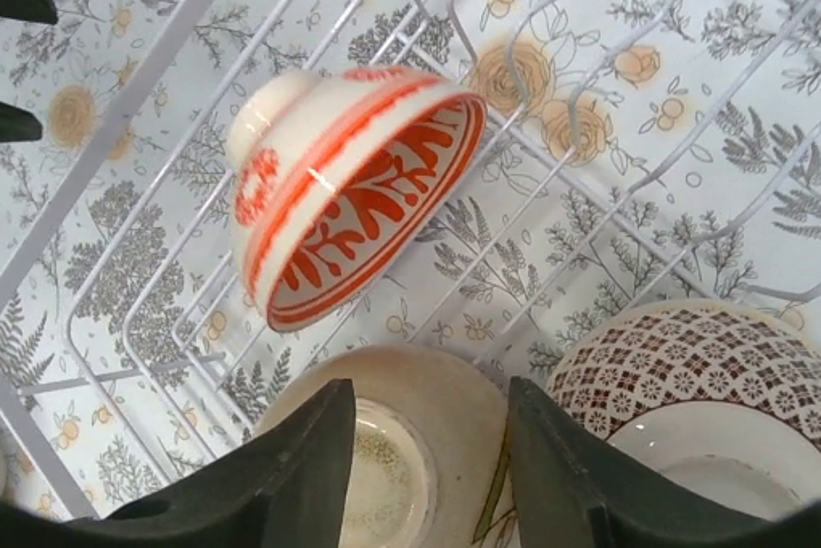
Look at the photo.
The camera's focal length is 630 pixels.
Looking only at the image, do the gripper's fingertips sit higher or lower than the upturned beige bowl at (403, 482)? higher
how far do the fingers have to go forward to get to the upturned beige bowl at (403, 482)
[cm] 0.8 centimeters
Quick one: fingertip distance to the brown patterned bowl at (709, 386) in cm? 8.7 centimeters
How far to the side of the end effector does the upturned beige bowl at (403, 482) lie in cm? 0.9 centimeters to the left
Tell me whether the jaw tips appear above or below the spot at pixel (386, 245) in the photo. below
